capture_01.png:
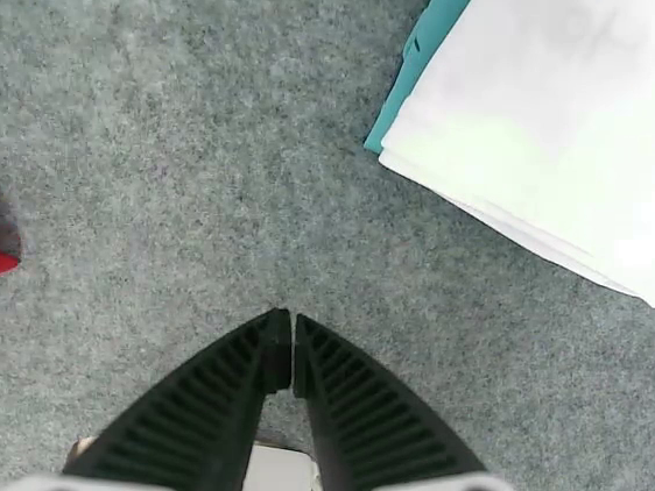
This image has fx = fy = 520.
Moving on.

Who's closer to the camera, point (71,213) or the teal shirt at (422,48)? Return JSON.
{"answer": "teal shirt at (422,48)"}
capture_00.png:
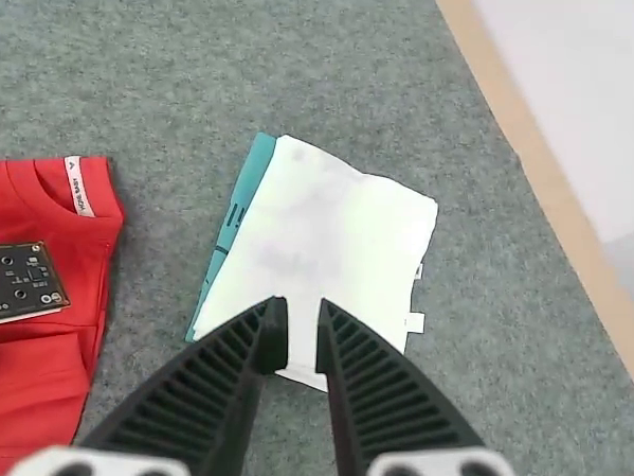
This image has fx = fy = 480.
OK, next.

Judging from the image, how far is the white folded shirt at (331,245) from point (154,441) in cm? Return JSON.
{"answer_cm": 26.4}
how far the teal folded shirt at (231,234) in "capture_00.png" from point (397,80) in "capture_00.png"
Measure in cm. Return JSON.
{"answer_cm": 24.1}
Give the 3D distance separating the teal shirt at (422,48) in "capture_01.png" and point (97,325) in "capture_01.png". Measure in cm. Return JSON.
{"answer_cm": 18.5}
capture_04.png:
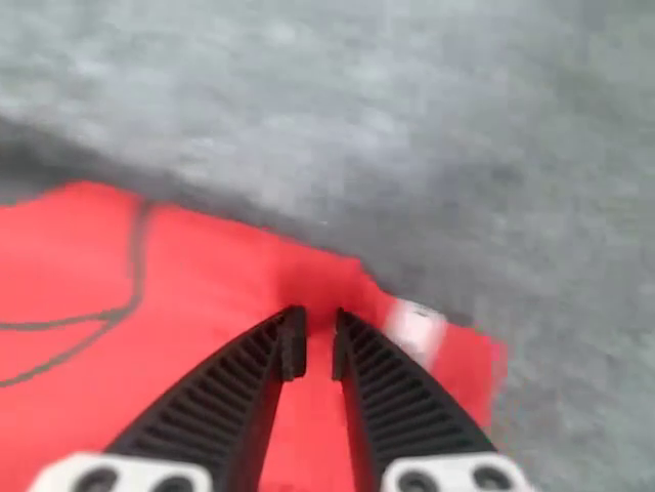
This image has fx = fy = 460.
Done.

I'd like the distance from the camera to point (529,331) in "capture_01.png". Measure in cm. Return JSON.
{"answer_cm": 23.7}
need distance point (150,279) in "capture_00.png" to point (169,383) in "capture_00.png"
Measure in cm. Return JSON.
{"answer_cm": 25.9}
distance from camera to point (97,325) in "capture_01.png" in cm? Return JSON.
{"answer_cm": 24.3}
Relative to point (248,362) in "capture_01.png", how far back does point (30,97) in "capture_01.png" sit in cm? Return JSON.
{"answer_cm": 9.9}
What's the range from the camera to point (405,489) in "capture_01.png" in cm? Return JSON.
{"answer_cm": 7.6}
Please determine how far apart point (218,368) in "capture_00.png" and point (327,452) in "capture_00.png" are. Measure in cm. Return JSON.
{"answer_cm": 25.0}
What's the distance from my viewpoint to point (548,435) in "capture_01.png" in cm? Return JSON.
{"answer_cm": 25.3}
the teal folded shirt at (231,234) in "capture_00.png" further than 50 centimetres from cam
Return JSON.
{"answer": false}
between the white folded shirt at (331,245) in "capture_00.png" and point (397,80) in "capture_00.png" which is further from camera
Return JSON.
{"answer": "point (397,80) in \"capture_00.png\""}
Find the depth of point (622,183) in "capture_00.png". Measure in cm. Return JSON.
{"answer_cm": 46.1}
